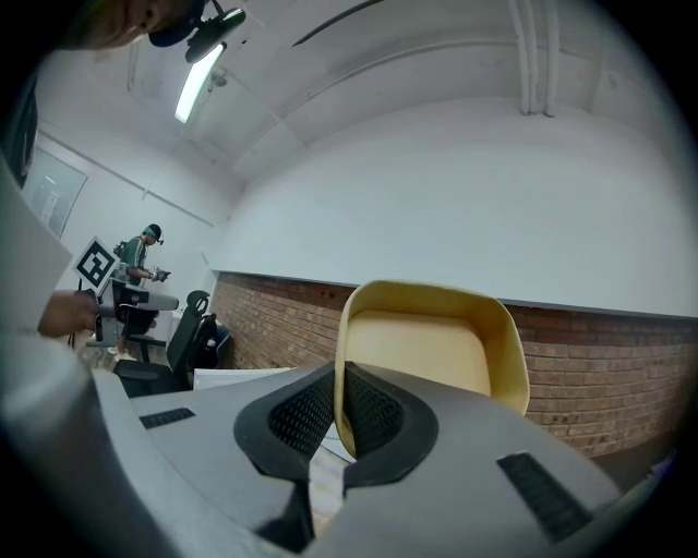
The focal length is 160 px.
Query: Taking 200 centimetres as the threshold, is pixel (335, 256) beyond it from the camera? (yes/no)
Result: no
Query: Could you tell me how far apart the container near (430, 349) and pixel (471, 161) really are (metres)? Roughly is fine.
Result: 1.06
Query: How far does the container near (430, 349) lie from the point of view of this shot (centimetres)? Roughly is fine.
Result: 14
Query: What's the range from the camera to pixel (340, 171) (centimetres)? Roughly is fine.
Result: 117
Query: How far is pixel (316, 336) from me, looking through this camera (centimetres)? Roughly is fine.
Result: 100
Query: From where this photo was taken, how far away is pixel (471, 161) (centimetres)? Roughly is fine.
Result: 65
